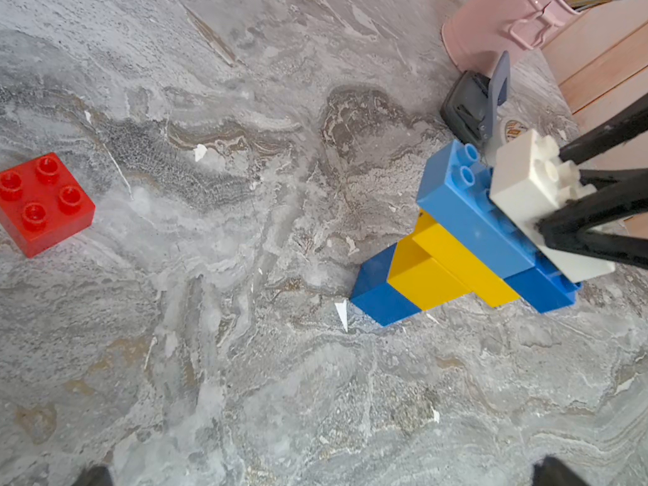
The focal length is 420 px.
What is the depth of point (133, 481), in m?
0.182
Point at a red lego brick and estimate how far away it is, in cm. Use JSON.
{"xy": [35, 197], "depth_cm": 18.5}
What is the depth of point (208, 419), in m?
0.207
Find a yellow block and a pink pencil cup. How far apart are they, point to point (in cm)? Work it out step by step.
Yellow block: at (437, 241), depth: about 21.0 cm
Pink pencil cup: at (513, 16), depth: about 42.8 cm
Difference across the image: about 25.2 cm
Depth difference = 42.8 - 21.0 = 21.8 cm
Distance = sqrt(difference across the image^2 + depth difference^2) = sqrt(25.2^2 + 21.8^2) = 33.3 cm
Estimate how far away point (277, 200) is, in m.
0.278
